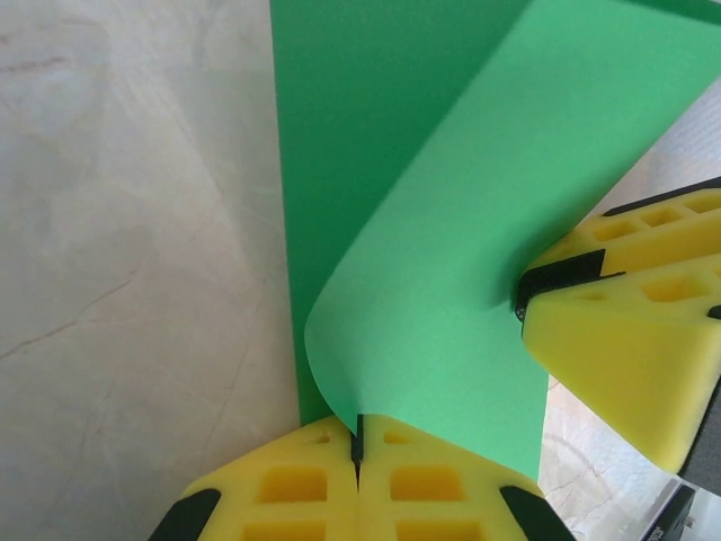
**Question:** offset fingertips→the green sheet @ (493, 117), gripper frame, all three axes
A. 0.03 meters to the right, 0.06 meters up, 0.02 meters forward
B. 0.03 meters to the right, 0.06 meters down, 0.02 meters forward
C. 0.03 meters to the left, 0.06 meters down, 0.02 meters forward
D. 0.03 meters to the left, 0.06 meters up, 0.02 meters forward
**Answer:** A

